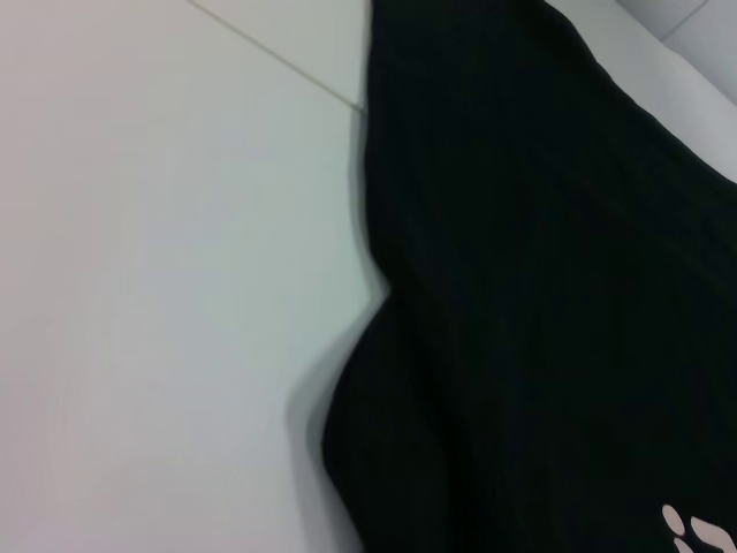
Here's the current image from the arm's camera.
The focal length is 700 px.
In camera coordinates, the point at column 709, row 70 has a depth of 38.4 inches.
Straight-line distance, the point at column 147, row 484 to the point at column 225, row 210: 4.0 inches.
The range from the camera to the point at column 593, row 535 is 10.4 inches.
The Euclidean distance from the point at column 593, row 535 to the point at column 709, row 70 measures 35.4 inches.
